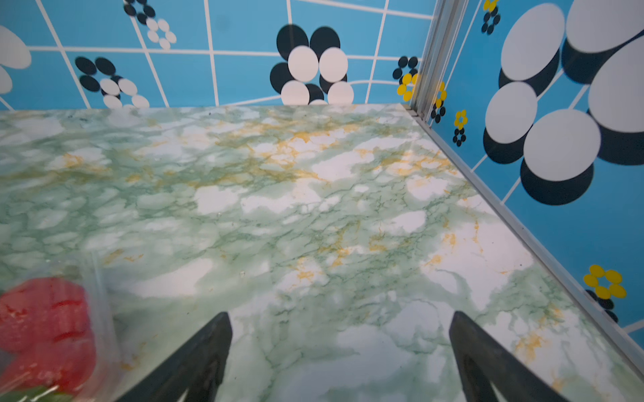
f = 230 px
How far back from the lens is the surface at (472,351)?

roughly 7.9 centimetres

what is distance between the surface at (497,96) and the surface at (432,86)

roughly 16.0 centimetres

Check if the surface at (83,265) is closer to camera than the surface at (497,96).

yes

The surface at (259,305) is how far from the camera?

roughly 17.1 centimetres

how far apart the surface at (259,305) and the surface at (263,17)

roughly 41.1 centimetres

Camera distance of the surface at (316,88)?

roughly 45.9 centimetres

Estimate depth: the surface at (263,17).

roughly 37.0 centimetres

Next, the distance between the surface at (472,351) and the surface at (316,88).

roughly 46.7 centimetres

